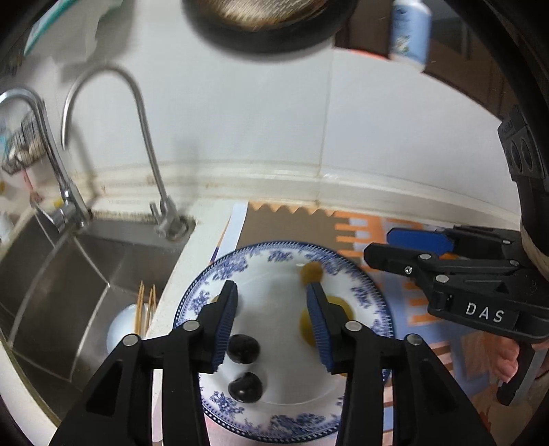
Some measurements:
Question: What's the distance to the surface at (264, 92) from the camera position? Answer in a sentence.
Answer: The camera sees the surface at (264, 92) at a depth of 24.1 cm.

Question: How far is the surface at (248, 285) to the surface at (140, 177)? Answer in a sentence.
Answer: Measured point to point, the surface at (248, 285) and the surface at (140, 177) are 30.7 cm apart.

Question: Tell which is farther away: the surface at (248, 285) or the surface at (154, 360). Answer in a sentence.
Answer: Of the surface at (248, 285) and the surface at (154, 360), the more remote from the camera is the surface at (248, 285).

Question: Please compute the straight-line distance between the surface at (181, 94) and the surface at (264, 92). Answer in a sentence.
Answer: As the crow flies, the surface at (181, 94) to the surface at (264, 92) is 12.6 cm.

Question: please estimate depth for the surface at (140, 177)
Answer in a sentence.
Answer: Looking through the camera, the surface at (140, 177) is about 34.3 cm away.

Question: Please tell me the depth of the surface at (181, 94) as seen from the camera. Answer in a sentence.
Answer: The distance between the lens and the surface at (181, 94) is 24.4 cm.

